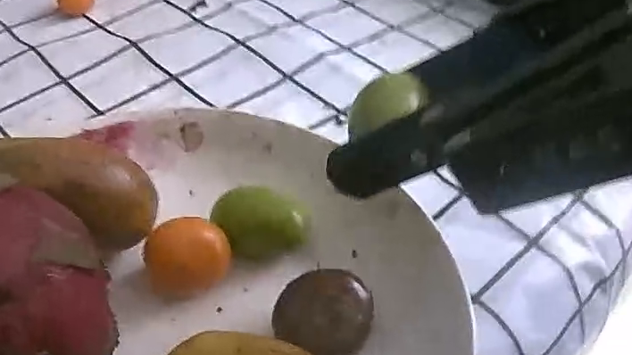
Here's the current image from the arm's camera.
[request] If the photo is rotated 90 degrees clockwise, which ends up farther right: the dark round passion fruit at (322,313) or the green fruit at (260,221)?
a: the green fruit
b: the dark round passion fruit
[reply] a
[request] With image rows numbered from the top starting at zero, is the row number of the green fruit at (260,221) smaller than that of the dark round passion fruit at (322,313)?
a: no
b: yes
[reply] b
